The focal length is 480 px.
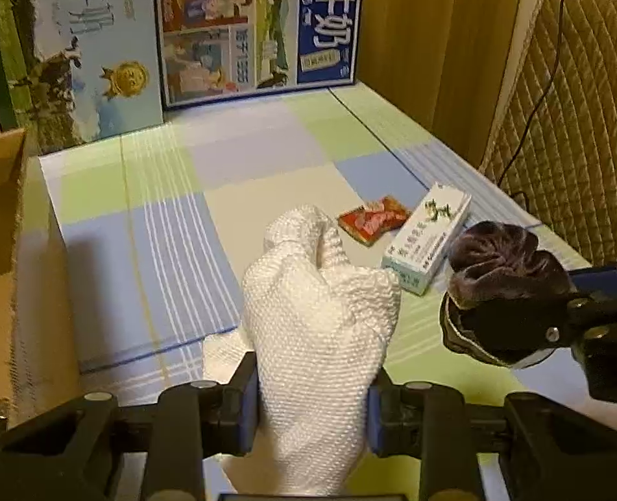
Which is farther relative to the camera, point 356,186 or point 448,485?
point 356,186

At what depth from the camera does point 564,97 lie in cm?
78.6

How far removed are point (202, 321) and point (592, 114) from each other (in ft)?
2.519

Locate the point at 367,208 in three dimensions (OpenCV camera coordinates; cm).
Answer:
(5.4, -3.9, 44.0)

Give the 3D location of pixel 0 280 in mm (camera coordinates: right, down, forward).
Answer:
(-270, 27, 364)

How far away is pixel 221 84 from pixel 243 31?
3.07 inches

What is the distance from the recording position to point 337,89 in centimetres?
67.6

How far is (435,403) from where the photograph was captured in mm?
96

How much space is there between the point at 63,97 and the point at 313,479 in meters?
0.517

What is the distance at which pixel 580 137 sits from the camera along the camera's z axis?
30.64 inches

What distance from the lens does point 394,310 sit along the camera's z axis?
0.462 ft

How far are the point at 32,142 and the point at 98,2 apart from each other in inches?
9.05

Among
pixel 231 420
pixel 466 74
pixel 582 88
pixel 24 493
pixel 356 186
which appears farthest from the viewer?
pixel 466 74

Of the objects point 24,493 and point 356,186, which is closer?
point 24,493

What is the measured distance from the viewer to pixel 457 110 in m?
0.982

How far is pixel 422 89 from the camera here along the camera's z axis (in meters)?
0.897

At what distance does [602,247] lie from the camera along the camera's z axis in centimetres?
78.2

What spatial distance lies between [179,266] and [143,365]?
0.102m

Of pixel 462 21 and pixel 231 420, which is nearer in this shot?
pixel 231 420

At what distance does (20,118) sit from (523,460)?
577mm

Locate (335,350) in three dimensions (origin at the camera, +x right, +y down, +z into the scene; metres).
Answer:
(0.007, 0.026, 0.125)

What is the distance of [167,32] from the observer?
538mm

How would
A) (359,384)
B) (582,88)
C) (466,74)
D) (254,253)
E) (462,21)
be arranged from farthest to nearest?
(466,74) > (462,21) > (582,88) > (254,253) > (359,384)
